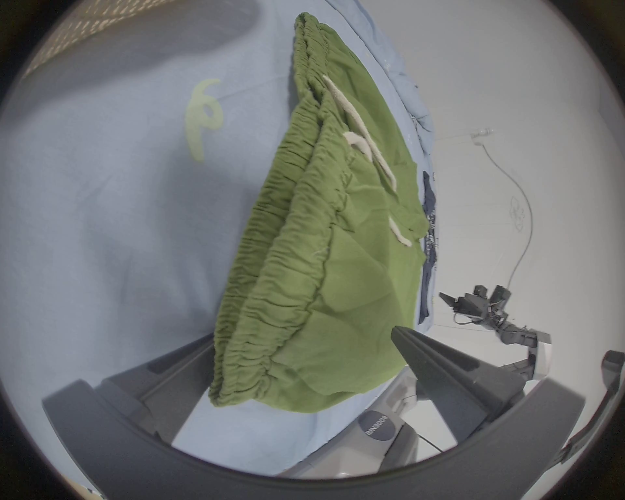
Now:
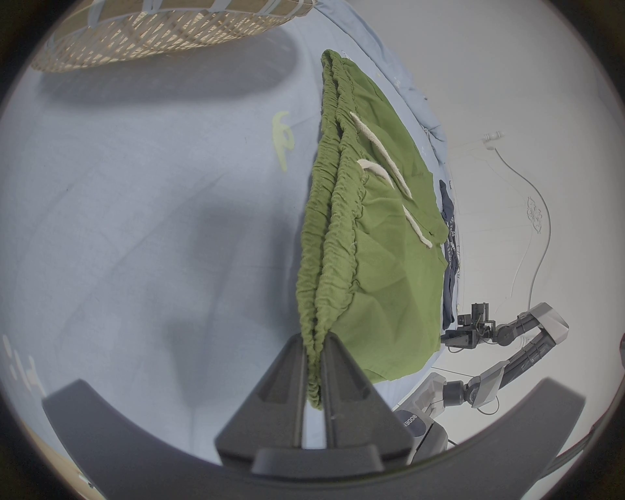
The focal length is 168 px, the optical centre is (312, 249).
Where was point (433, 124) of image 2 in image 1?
[421, 113]
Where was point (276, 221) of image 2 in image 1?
[182, 236]
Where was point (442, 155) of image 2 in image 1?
[428, 145]
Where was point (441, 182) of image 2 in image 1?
[425, 173]
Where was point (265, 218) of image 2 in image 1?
[165, 234]
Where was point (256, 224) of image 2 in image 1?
[153, 244]
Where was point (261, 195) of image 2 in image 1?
[160, 200]
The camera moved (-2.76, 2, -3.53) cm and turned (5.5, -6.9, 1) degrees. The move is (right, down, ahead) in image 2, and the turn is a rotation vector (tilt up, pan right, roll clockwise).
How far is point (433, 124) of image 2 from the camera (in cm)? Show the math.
In image 1: (421, 113)
Lens distortion: too large to triangulate
Depth by eye ≈ 61.0 cm
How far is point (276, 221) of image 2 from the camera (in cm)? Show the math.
In image 1: (182, 236)
Lens distortion: too large to triangulate
Depth by eye ≈ 10.7 cm
